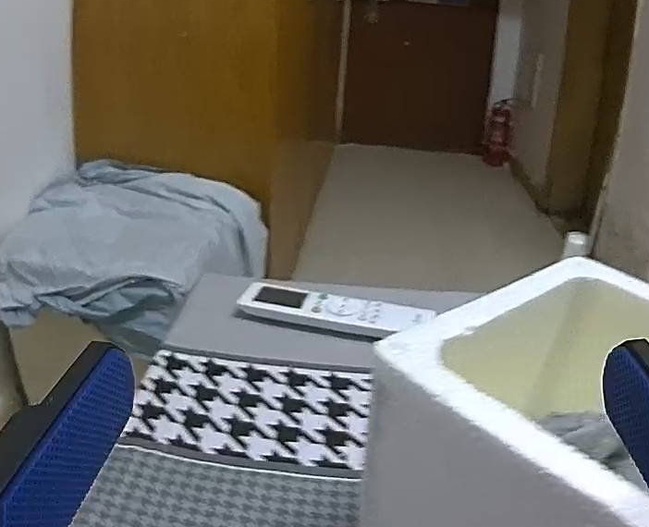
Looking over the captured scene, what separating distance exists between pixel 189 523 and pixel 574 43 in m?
2.881

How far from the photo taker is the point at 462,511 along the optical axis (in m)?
0.223

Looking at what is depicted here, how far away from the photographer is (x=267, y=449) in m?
0.404

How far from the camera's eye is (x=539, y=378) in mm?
345

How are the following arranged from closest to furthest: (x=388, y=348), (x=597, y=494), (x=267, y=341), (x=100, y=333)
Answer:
(x=597, y=494) < (x=388, y=348) < (x=267, y=341) < (x=100, y=333)

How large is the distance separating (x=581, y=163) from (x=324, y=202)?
137.9 cm

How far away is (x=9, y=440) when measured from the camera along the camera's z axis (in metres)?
0.082

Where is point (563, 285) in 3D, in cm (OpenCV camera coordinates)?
(13.9, 1.6, 31.4)

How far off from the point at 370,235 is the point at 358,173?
904mm

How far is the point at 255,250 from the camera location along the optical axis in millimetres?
1464

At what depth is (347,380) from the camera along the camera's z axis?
484mm

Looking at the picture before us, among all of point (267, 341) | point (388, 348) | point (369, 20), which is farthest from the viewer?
point (369, 20)

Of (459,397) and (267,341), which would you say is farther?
(267,341)

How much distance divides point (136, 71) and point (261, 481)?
1298mm

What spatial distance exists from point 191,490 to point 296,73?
5.158 ft

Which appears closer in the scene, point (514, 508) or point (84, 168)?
point (514, 508)

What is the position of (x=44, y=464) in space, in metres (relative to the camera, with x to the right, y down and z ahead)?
(-0.046, 0.034, 0.082)

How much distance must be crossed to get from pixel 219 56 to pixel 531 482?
1.362 m

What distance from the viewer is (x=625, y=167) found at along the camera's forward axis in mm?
1962

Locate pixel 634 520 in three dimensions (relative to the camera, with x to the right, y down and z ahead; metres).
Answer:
(0.099, 0.090, 0.155)

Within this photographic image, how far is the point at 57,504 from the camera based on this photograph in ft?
0.276

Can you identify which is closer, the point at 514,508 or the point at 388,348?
the point at 514,508

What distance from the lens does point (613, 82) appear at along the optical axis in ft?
7.364
